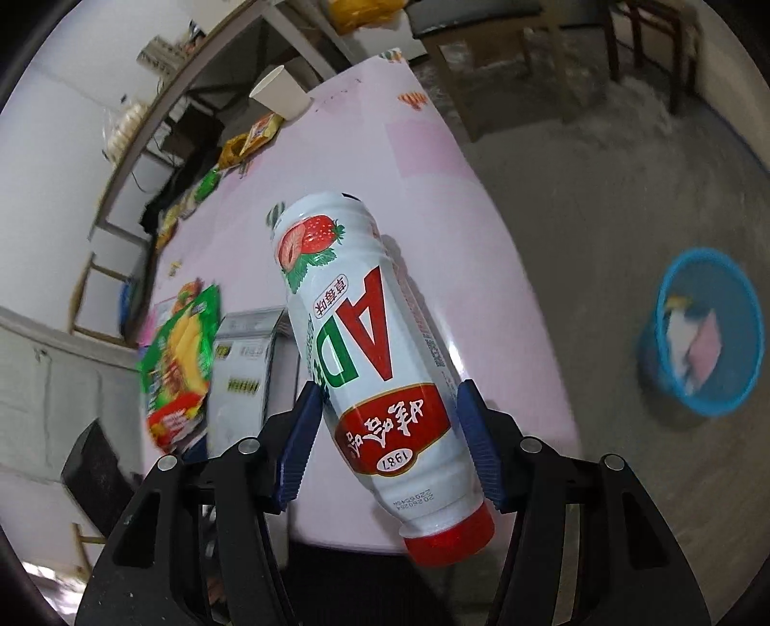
Prompt: I need the actual distance from the paper cup at (279,92) to the white strawberry-drink bottle at (365,340), not the on-screen one. Use inches.
Response: 16.9 in

Prompt: Which is the far one, the white strawberry-drink bottle or the paper cup?
Response: the paper cup

Prompt: Estimate the white strawberry-drink bottle's real width, not how big it looks in the image. Use inches.
Response: 2.0 in

Prompt: distance from camera to the green chip bag at (174,368), in inches?
Response: 10.1 in

